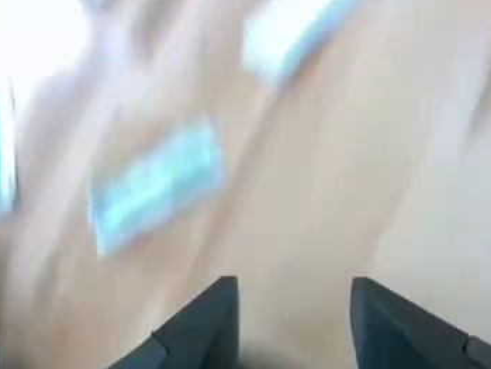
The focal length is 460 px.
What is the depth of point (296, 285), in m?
0.23
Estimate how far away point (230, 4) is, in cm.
27.6
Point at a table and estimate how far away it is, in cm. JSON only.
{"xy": [480, 204], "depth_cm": 21.4}
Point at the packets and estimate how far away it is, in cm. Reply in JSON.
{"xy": [156, 195], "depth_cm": 26.7}
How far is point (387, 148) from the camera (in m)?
0.23
